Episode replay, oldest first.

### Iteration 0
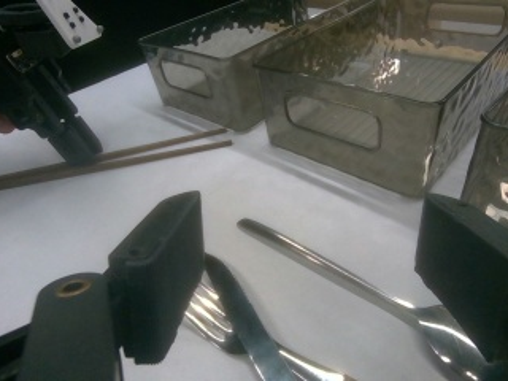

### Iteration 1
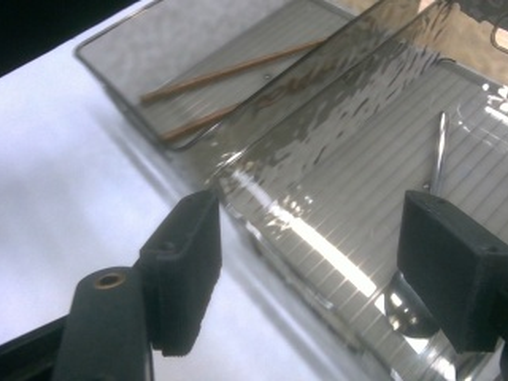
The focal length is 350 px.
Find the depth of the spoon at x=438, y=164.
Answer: 26.0 cm
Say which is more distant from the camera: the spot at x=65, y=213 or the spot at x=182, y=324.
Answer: The spot at x=65, y=213
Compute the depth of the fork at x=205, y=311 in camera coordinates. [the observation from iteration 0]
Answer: 20.3 cm
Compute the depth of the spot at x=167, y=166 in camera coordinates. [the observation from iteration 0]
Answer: 32.9 cm
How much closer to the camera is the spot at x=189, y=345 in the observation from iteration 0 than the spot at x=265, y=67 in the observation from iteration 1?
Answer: 15.5 cm
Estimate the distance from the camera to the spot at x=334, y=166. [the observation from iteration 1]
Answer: 27.7 cm
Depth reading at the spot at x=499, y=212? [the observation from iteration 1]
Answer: 23.4 cm
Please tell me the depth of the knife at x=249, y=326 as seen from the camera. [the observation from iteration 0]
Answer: 18.0 cm
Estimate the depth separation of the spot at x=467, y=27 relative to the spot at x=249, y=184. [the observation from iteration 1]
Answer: 4.7 cm
